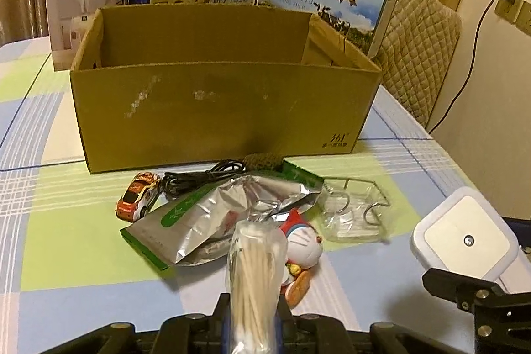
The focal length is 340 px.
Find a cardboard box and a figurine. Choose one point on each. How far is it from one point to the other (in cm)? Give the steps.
Cardboard box: at (170, 84), depth ≈ 29.6 cm
Figurine: at (305, 243), depth ≈ 28.1 cm
Difference in the image plane ≈ 18.9 cm
Depth difference = 29.6 − 28.1 = 1.5 cm
Total distance = √(difference in the image plane² + depth difference²) = √(18.9² + 1.5²) = 19.0 cm
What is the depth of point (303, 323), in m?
0.104
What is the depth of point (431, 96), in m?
0.964
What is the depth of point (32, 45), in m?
0.548
